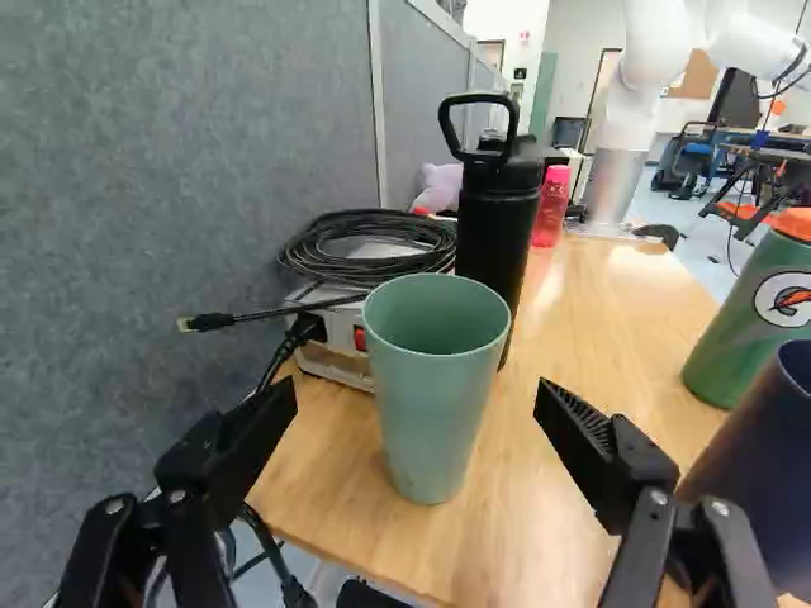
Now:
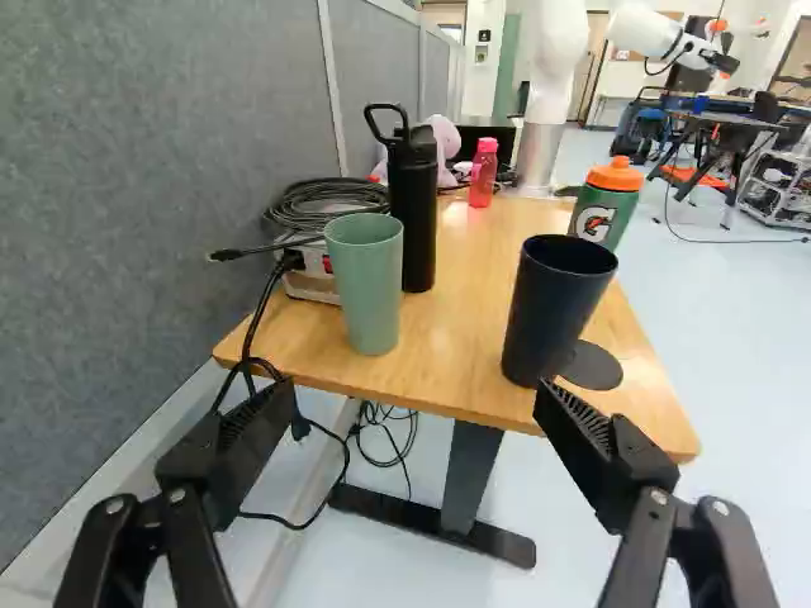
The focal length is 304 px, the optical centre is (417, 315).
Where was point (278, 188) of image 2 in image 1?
[301, 221]
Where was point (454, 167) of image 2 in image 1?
hidden
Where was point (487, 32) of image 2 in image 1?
[523, 70]
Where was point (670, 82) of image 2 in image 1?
[713, 118]
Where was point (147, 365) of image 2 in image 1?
[73, 495]
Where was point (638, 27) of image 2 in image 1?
[750, 41]
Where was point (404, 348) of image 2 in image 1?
[475, 490]
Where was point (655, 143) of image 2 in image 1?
[701, 179]
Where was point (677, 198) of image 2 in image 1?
[738, 237]
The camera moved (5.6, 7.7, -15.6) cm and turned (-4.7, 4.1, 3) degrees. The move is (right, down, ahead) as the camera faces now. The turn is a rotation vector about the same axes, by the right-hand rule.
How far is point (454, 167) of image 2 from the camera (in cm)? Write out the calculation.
Match in image 1: hidden, so can't triangulate
Estimated depth ≈ 104.6 cm
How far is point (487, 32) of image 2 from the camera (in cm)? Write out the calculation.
Match in image 1: (523, 70)
Lens distortion: small
Corrected for the turn = (523, 70) rotated by (4.7, -4.1, -3) degrees = (492, 27)
Shift in x = 492 - 487 = 5 px, too small to triangulate
Estimated depth ≈ 465.7 cm
